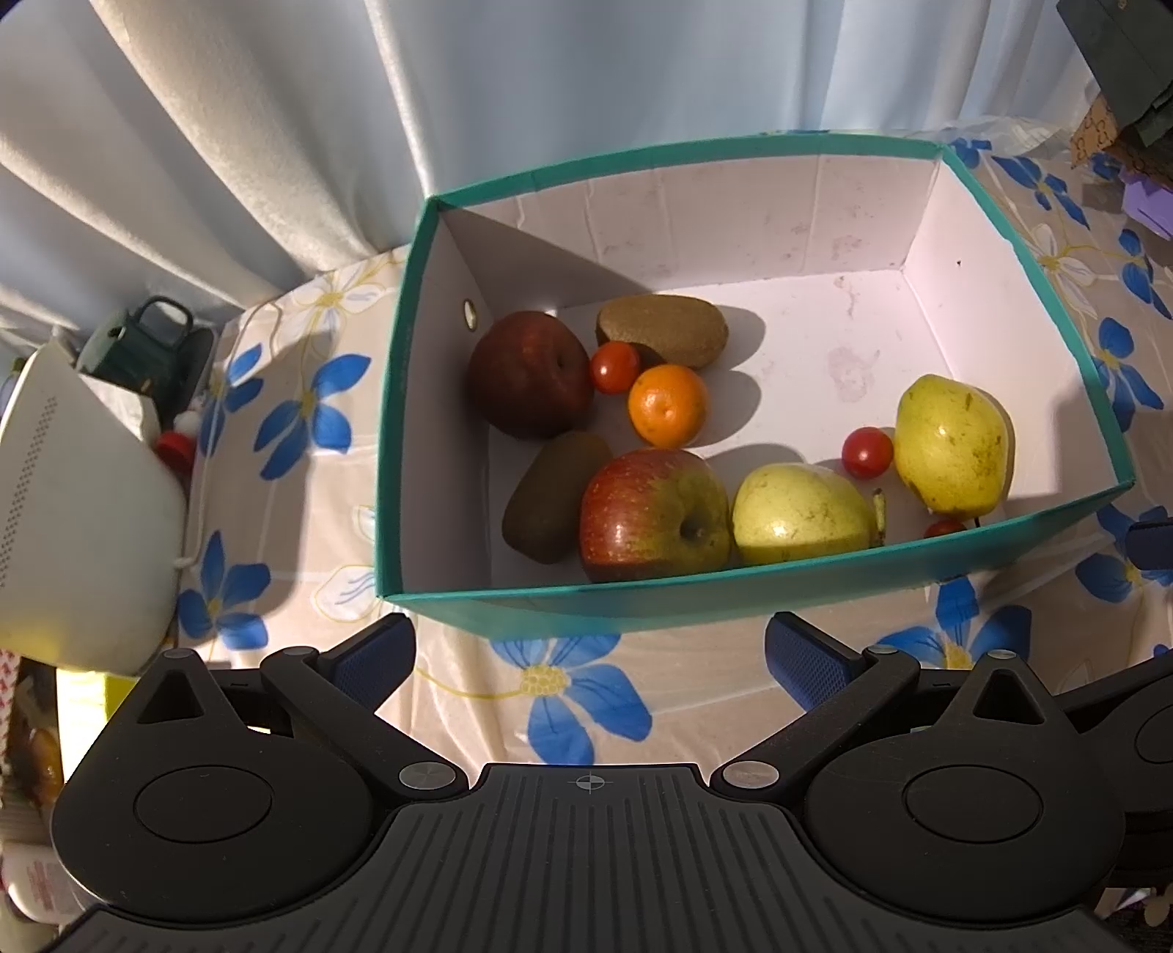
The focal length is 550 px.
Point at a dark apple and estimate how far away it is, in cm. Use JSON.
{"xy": [653, 517], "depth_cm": 19.9}
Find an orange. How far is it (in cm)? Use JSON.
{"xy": [666, 398], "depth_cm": 25.5}
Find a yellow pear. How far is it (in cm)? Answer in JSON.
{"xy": [951, 441], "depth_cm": 20.3}
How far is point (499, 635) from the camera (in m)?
0.246
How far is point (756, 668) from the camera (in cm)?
23.5
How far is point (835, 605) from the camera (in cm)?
23.8
